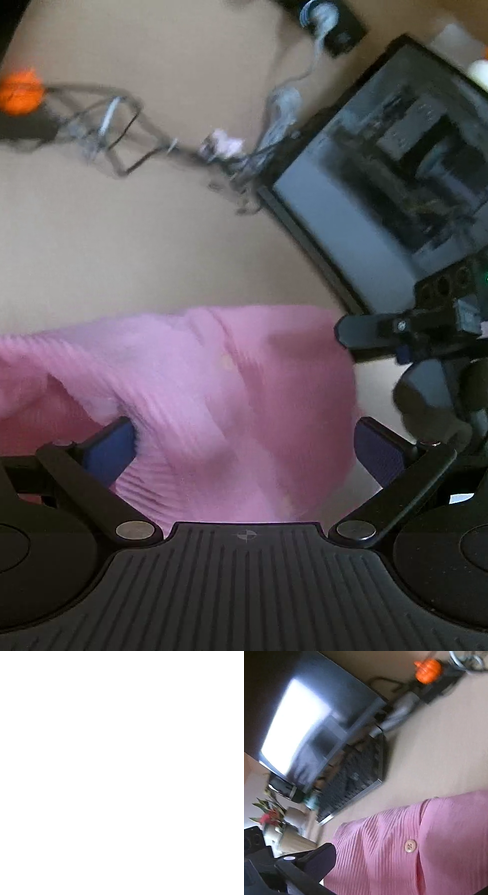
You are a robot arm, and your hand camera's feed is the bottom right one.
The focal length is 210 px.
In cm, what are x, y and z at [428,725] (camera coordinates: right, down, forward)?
(11.8, -9.3, 39.8)

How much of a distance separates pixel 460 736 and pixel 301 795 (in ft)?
3.018

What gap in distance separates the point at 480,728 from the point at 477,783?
8.8cm

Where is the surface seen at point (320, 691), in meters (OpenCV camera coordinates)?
(-0.108, -0.183, 0.453)

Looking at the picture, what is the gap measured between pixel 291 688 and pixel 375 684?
217 mm

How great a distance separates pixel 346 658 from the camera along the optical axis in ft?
1.624

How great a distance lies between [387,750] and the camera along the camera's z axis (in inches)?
20.47

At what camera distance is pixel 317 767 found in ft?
2.485

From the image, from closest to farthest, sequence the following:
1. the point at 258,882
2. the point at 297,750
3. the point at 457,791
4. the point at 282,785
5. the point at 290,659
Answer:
the point at 258,882
the point at 457,791
the point at 290,659
the point at 297,750
the point at 282,785

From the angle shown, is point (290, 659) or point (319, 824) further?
point (319, 824)

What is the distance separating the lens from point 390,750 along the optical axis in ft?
1.670

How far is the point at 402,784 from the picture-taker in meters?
0.380

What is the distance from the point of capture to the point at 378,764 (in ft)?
1.540

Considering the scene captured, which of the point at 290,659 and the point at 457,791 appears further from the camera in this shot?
the point at 290,659

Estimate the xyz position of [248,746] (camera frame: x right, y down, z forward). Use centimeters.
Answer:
(-53.5, -12.9, 86.6)

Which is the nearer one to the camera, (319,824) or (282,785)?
(319,824)

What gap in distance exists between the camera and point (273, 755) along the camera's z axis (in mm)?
826

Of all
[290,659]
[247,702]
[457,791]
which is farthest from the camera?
[247,702]

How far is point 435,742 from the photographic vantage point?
34.7 cm

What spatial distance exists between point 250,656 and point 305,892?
56.6 centimetres

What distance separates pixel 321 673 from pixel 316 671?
1.3 centimetres

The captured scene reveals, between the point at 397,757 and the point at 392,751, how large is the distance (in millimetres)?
42

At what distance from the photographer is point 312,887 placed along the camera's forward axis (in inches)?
2.68
